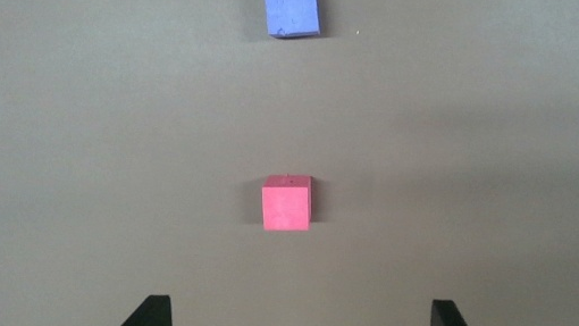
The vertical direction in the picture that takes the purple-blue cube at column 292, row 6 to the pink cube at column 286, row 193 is down.
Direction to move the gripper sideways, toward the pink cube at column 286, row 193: left.
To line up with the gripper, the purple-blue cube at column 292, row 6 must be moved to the right in this image.
